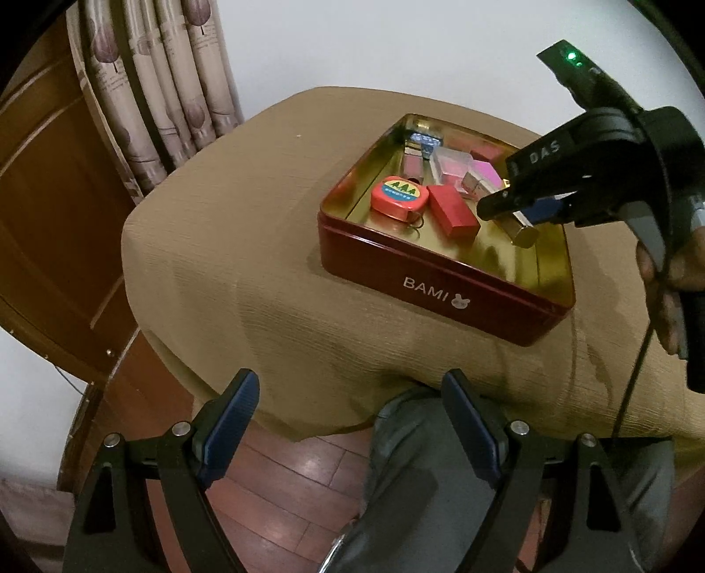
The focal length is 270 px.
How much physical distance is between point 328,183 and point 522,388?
0.26m

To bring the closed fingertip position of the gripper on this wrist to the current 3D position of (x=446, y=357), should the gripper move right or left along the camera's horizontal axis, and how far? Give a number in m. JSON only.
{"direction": "right", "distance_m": 0.062}

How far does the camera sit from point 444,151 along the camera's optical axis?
265 mm

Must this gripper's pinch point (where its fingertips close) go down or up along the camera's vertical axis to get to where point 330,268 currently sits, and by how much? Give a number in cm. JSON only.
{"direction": "up", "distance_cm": 5.7}

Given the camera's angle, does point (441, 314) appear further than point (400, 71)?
No

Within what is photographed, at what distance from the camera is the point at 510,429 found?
0.07 m

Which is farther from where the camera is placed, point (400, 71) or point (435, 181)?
point (400, 71)

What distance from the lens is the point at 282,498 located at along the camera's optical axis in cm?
55.9

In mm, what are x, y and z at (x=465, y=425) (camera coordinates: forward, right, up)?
(82, 40, -44)

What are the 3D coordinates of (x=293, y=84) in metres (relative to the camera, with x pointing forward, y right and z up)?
(0.574, -0.167, 0.605)

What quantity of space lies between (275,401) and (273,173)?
273mm

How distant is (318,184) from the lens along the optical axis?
0.880ft

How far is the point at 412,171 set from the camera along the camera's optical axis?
0.24 meters

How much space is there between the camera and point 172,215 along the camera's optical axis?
26.2 cm

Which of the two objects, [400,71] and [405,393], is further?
[400,71]

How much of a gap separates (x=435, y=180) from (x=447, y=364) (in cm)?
18.9

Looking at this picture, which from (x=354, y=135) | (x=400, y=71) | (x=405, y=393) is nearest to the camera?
(x=405, y=393)

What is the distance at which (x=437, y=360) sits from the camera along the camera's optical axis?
6.71 inches

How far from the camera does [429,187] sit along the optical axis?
22.8 cm

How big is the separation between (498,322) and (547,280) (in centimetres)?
6.3

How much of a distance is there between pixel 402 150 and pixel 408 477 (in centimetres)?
32.8

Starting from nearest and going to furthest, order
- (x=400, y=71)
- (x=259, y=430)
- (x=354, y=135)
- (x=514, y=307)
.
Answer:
1. (x=514, y=307)
2. (x=354, y=135)
3. (x=400, y=71)
4. (x=259, y=430)

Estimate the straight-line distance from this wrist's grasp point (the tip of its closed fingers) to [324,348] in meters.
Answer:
0.07

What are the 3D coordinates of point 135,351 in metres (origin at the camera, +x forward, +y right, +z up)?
(0.787, -0.838, -0.199)

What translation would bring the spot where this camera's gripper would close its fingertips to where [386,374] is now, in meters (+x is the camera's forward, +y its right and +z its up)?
(0.063, 0.025, -0.020)

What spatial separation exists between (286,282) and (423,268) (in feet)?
0.34

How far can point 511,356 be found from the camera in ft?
0.54
